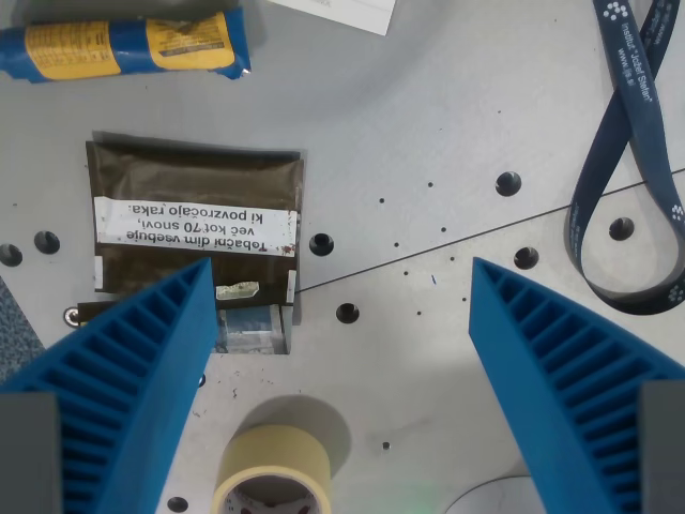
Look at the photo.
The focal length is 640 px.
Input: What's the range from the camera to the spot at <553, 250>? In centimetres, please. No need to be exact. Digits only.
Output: 48
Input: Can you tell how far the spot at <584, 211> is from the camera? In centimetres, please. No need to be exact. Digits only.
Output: 46
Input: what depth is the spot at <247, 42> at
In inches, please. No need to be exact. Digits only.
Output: 16
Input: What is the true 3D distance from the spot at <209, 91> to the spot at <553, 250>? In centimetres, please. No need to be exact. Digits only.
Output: 27
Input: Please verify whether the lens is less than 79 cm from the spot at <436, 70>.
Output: Yes
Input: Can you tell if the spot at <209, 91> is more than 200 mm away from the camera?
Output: Yes
